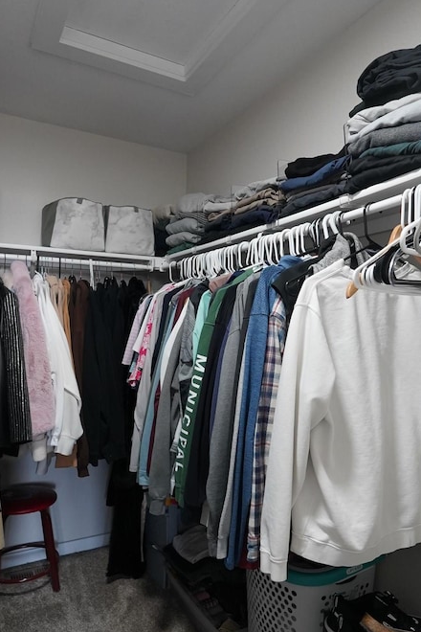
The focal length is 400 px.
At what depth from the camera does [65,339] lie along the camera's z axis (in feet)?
6.18

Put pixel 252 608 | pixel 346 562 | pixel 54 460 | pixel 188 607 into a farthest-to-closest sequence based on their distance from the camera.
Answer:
pixel 54 460
pixel 188 607
pixel 252 608
pixel 346 562

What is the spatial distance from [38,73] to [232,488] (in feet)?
6.65

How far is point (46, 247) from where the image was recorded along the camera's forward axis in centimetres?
212

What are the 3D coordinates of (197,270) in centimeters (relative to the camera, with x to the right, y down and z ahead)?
(-7, -21, 194)

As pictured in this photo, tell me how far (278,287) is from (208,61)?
4.24ft

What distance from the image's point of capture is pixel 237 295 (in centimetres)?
127

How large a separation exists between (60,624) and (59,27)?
8.44 ft

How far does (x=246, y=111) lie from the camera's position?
7.59ft

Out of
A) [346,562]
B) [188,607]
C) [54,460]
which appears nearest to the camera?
[346,562]

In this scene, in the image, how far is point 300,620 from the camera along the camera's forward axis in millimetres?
1211

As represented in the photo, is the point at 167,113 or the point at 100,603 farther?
the point at 167,113

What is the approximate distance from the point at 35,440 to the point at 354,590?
4.57 ft

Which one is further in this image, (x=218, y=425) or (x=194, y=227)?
(x=194, y=227)

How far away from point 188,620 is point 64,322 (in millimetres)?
1555

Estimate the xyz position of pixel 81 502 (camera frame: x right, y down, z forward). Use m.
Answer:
(-0.81, 1.17, 2.40)

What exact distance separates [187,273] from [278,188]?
0.61 meters

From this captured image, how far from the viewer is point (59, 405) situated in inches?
69.8

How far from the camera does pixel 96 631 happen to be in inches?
67.1

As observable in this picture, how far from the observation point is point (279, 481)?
94 centimetres

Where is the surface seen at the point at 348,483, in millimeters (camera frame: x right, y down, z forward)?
(339, 414, 979)

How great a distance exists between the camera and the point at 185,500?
1.18m

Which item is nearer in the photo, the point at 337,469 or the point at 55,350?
the point at 337,469
